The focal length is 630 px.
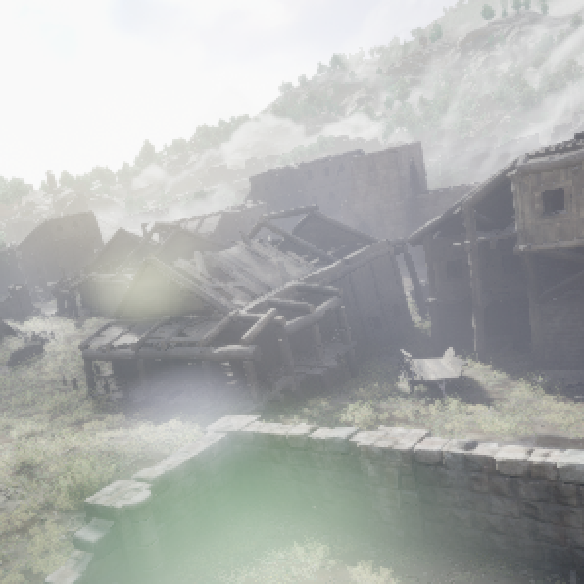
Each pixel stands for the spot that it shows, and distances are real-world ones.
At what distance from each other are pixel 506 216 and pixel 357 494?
75.7 feet

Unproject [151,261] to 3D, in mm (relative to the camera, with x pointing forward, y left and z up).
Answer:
(30238, 6947, 1455)

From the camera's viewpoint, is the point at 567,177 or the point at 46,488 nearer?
the point at 46,488

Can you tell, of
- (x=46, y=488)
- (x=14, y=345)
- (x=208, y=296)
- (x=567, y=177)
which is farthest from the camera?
(x=14, y=345)

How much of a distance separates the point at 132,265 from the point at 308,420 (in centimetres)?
3035

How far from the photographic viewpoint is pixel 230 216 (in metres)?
66.3

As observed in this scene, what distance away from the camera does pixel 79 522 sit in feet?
55.9

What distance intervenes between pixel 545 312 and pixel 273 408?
12.0 m

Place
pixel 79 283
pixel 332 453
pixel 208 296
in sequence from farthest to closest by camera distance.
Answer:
pixel 79 283
pixel 208 296
pixel 332 453

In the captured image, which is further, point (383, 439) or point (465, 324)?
point (465, 324)

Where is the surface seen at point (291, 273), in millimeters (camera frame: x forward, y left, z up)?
(33421, 273, 868)

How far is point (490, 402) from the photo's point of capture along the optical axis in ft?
84.5

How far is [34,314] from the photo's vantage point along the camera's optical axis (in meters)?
54.8

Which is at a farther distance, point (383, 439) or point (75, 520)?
point (75, 520)

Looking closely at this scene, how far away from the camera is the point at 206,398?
2739cm

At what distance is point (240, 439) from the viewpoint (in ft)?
58.3

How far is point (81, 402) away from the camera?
3026 centimetres

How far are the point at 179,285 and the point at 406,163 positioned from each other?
35.7 metres

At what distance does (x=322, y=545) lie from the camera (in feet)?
48.7

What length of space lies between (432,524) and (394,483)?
1.38 meters

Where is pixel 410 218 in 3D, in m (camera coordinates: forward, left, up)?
(60.13, -9.94, 6.29)

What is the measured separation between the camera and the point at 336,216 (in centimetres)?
7262

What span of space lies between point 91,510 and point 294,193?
62.4 metres
